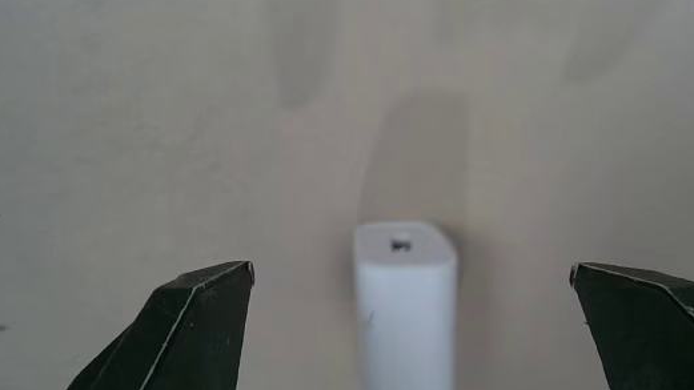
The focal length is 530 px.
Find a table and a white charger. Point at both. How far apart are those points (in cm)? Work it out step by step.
Table: pixel (112, 105), depth ≈ 14.1 cm
White charger: pixel (405, 333), depth ≈ 13.2 cm
Offset across the image ≈ 9.8 cm
Depth offset = 14.1 - 13.2 = 0.9 cm
Total distance = √(offset across the image² + depth offset²) = √(9.8² + 0.9²) = 9.8 cm
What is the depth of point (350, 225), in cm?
15.6
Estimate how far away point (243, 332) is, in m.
0.099
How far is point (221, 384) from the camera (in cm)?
8.4
